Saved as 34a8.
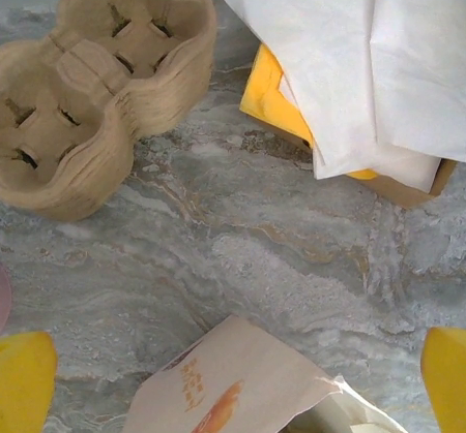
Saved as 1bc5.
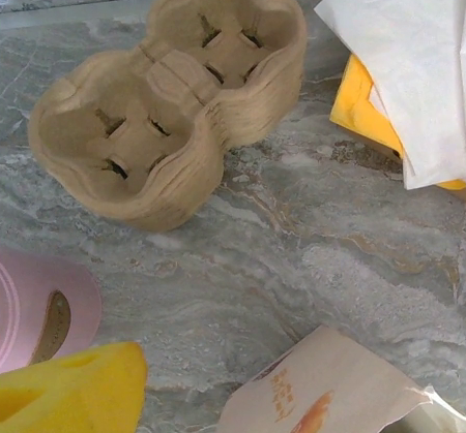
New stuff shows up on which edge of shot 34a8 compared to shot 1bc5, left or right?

right

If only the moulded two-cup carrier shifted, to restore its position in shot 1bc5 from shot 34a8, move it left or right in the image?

right

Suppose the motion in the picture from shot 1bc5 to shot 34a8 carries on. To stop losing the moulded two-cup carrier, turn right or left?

left

